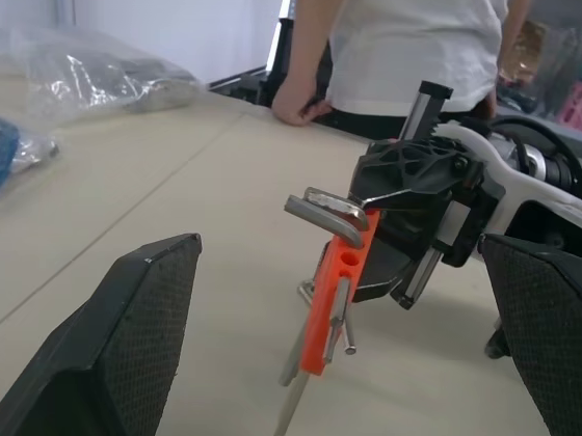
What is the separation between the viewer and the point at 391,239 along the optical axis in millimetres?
187

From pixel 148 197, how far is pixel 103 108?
0.220 meters

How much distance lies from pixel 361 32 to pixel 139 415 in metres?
0.734

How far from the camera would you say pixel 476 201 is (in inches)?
6.53

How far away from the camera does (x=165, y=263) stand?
0.269 ft

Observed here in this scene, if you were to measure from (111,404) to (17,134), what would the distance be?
0.467 meters

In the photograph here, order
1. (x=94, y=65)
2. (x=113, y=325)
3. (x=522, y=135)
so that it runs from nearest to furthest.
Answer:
(x=113, y=325) → (x=522, y=135) → (x=94, y=65)

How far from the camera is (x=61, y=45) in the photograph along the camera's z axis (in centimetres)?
54.6

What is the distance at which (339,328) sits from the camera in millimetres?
110

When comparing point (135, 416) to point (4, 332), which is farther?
point (4, 332)

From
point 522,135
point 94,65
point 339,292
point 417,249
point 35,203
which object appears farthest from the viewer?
point 94,65

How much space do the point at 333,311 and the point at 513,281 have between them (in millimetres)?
44

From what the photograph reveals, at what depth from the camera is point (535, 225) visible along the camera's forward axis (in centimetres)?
16.5

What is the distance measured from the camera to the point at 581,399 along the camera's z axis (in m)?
0.065

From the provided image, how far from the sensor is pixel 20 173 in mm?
416

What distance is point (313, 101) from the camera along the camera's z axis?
754 mm

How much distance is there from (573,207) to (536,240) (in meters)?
0.019

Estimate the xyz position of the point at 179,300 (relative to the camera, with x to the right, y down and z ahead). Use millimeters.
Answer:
(-24, 18, 89)

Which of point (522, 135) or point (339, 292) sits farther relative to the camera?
point (522, 135)

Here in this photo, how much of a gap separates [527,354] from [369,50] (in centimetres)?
70.2

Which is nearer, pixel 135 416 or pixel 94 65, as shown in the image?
pixel 135 416

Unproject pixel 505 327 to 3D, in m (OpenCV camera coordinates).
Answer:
(0.048, 0.025, 0.091)

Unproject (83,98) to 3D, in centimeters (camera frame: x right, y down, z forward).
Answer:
(-27.2, -15.8, 54.6)
